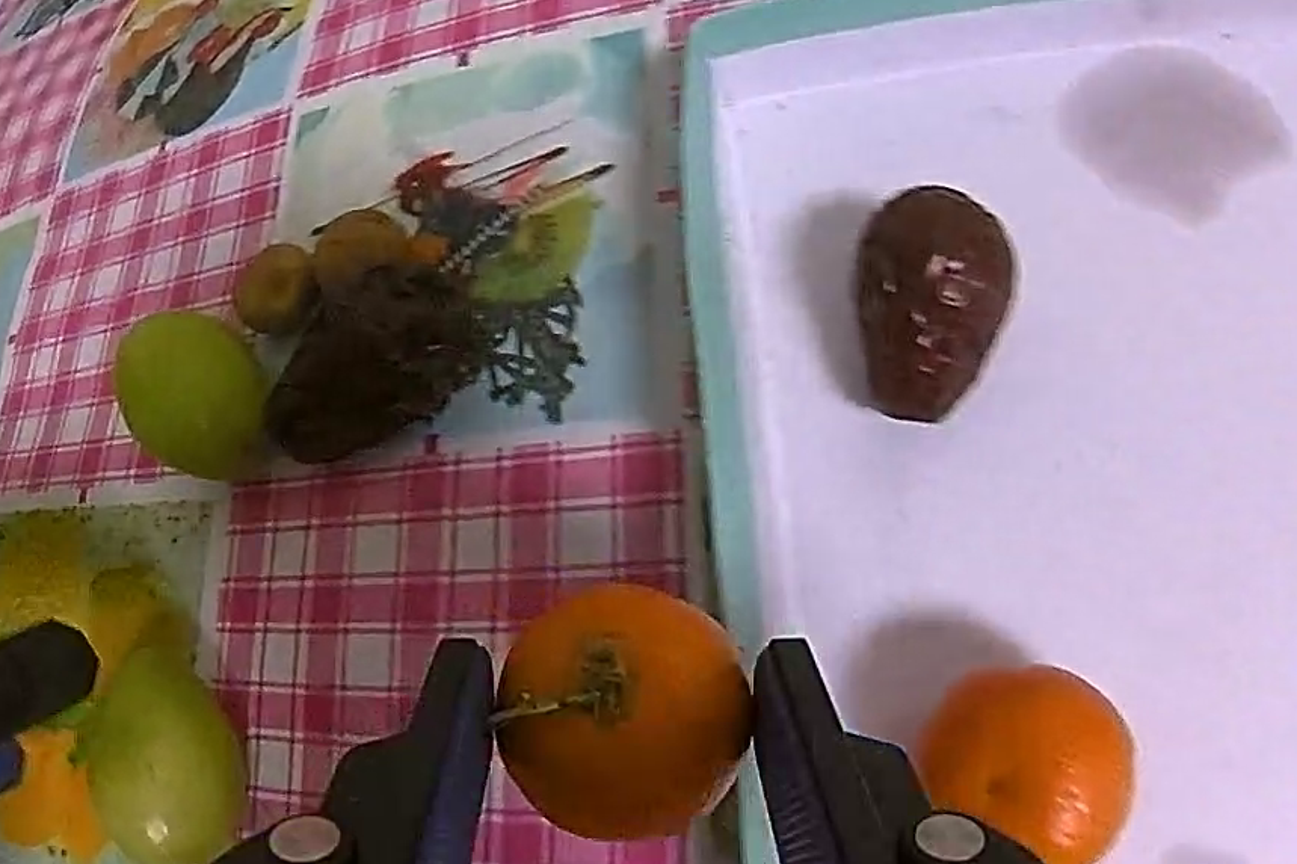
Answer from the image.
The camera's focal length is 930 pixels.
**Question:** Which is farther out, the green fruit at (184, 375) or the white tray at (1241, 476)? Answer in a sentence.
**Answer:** Of the green fruit at (184, 375) and the white tray at (1241, 476), the one farther from the camera is the green fruit.

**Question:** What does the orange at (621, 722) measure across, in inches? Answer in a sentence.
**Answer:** The orange at (621, 722) is roughly 1.3 inches across.

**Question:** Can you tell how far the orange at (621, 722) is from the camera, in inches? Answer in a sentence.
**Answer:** From the viewpoint of this photo, the orange at (621, 722) is 4.4 inches away.

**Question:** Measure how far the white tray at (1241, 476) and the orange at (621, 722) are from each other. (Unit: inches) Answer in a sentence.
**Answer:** In the real scene, the white tray at (1241, 476) and the orange at (621, 722) are separated by 5.4 inches, point to point.

